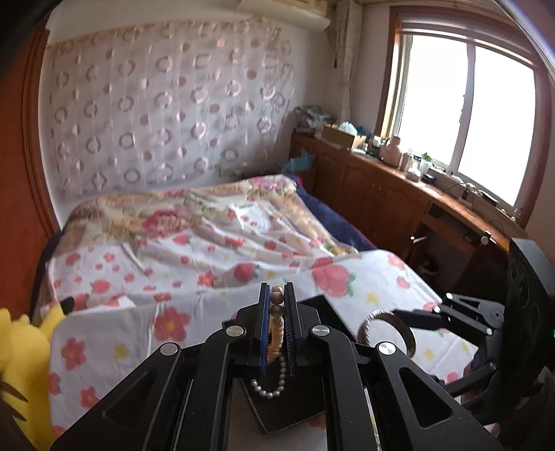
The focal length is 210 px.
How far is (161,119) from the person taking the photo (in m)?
1.373

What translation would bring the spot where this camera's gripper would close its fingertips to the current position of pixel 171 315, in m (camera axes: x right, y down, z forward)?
(-0.147, 0.076, 0.125)

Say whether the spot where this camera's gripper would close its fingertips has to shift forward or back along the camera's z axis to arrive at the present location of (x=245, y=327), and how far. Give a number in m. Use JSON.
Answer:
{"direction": "back", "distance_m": 0.044}

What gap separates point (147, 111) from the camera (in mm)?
1266

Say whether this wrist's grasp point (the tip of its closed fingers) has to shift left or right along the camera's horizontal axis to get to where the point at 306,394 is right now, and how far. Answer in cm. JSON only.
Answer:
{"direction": "right", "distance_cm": 3.0}

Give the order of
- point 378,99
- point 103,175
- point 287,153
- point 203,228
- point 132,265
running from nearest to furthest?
point 132,265 → point 203,228 → point 103,175 → point 378,99 → point 287,153

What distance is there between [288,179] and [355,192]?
56.5 centimetres

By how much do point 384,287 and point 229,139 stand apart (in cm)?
184.5

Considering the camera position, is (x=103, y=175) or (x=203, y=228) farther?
(x=103, y=175)

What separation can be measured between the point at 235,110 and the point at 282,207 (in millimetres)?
1176

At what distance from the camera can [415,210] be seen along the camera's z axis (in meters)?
1.133

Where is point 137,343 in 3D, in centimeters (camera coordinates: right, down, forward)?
(-18.1, 14.0, 20.8)

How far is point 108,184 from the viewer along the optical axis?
1397 millimetres

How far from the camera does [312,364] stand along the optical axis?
0.067m

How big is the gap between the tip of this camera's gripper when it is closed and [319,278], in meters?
0.238

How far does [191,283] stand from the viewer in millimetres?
626

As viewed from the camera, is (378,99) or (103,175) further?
(378,99)

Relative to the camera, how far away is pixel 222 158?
6.118 ft

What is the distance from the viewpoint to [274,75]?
1.567 metres

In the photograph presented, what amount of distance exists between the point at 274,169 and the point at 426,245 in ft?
5.311

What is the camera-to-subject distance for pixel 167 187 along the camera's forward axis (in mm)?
1741

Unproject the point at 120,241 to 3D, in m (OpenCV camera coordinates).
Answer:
(-0.662, 0.023, 0.723)

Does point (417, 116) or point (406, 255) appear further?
point (417, 116)

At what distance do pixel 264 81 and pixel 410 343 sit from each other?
6.832 feet

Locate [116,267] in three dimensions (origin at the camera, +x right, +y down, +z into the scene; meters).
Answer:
(-0.586, 0.116, 0.608)

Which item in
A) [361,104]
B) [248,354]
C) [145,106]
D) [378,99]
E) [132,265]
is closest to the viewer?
[248,354]

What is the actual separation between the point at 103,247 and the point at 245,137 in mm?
1581
